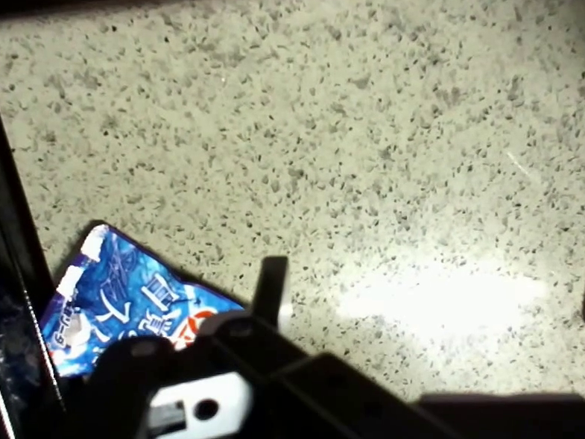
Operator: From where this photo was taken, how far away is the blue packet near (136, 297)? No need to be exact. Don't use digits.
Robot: Twenty-nine centimetres
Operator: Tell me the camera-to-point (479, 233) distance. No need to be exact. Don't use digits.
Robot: Thirty centimetres
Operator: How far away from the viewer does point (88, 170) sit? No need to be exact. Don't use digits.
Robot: Twenty-nine centimetres
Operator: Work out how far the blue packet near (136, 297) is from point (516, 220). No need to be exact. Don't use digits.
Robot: Twenty-one centimetres
